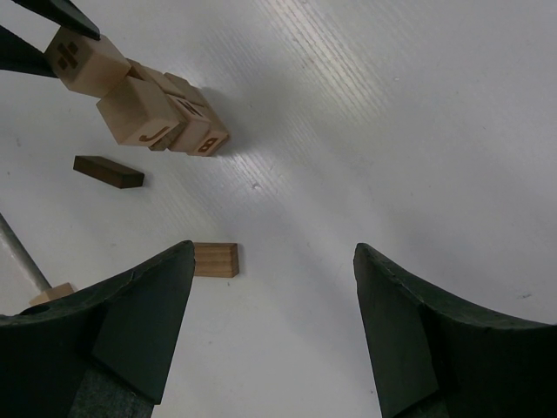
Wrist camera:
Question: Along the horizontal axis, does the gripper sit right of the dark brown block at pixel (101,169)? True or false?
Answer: True

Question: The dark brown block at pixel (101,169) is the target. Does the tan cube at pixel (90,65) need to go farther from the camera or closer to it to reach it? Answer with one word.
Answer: Farther

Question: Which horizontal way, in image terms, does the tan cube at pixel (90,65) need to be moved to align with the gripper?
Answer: Right

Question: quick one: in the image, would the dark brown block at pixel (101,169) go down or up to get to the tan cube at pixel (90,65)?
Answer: Up

